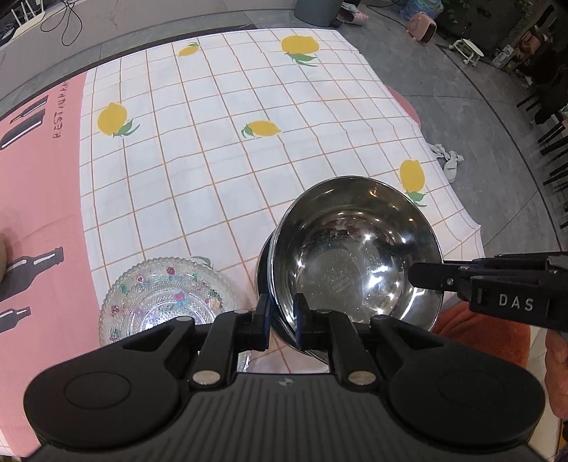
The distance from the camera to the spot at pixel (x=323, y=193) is 18.1 centimetres.
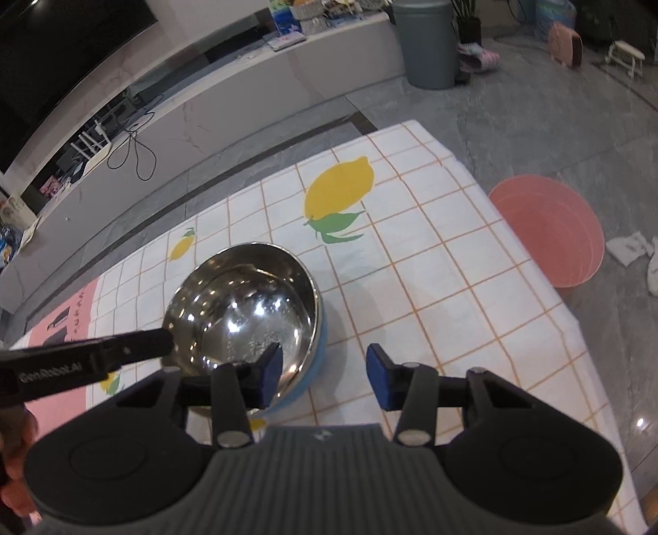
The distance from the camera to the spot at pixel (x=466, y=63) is 103.7 centimetres.
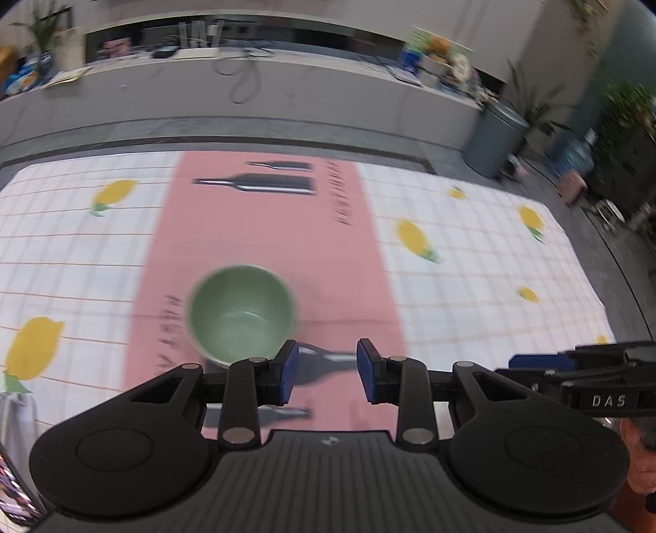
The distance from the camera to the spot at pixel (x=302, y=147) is 125.0 centimetres.
